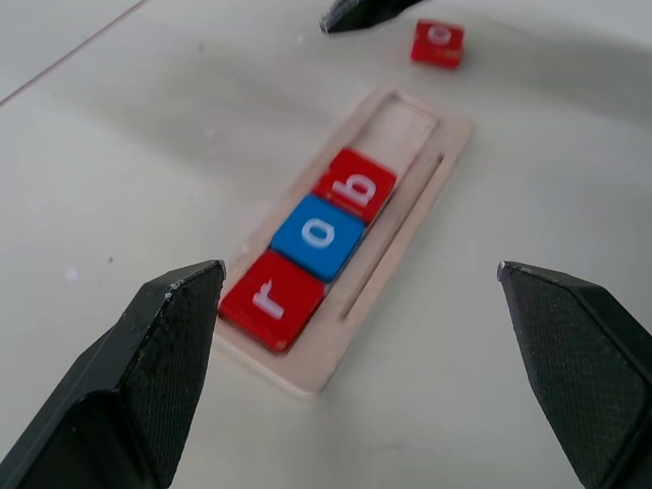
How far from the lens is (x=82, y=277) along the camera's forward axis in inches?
6.35

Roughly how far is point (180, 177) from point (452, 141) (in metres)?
0.14

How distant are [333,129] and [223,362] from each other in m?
0.12

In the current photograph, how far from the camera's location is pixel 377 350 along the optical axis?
155 mm

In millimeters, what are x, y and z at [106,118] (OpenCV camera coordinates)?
(-111, -65, 201)

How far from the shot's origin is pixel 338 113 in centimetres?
21.1

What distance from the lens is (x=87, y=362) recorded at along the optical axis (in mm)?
61

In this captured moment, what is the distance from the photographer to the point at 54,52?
215 millimetres

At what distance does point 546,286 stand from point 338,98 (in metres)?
0.17

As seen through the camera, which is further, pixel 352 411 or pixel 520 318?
pixel 352 411

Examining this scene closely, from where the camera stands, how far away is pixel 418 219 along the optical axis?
0.18 m

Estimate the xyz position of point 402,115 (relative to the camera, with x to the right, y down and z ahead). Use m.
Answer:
(0.041, -0.070, 0.213)

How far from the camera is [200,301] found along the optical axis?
0.09 metres

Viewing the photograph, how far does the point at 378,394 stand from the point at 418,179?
10.2 centimetres

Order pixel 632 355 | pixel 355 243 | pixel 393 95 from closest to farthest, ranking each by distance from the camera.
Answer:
pixel 632 355, pixel 355 243, pixel 393 95

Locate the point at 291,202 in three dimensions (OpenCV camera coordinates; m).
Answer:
(-0.015, -0.020, 0.182)

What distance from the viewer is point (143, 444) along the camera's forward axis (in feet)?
0.20

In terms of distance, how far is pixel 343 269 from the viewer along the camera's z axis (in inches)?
6.68

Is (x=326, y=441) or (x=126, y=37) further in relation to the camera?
(x=126, y=37)

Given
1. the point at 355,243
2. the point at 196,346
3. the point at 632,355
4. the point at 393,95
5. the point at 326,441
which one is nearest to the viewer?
the point at 632,355

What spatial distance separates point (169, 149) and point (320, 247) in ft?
0.30

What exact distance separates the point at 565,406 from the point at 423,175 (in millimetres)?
138

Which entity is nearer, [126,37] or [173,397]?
[173,397]
